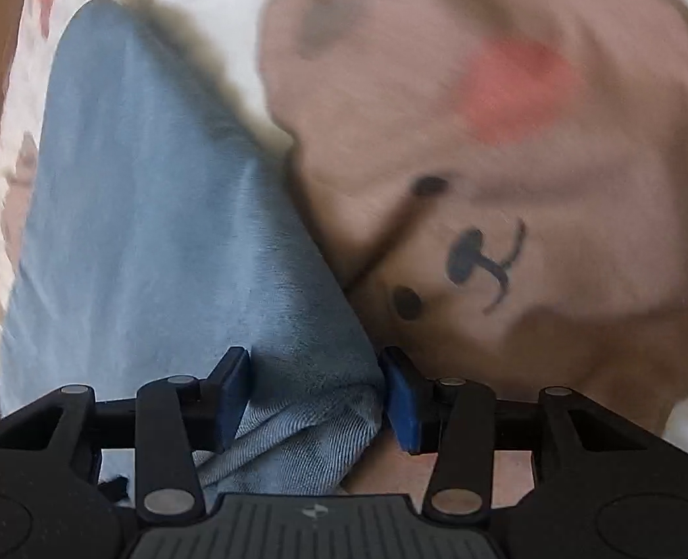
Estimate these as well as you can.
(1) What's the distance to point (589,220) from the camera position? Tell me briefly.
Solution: Point (589,220) has a depth from the camera of 10.5 cm.
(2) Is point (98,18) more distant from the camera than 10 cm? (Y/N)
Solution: Y
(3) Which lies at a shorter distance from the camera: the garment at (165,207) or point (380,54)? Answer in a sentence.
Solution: Of the garment at (165,207) and point (380,54), the camera is closer to point (380,54).
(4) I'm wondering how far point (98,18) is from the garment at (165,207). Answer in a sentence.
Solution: The garment at (165,207) and point (98,18) sit about 14.0 cm from each other.
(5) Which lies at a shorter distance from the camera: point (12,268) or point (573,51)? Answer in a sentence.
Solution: From the camera's viewpoint, the closer of point (12,268) and point (573,51) is point (573,51).
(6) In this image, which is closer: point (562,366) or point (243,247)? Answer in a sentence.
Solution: In this photo, of point (562,366) and point (243,247), the one closer to the camera is point (562,366).
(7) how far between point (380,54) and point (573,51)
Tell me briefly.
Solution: The Euclidean distance from point (380,54) to point (573,51) measures 5.9 cm.
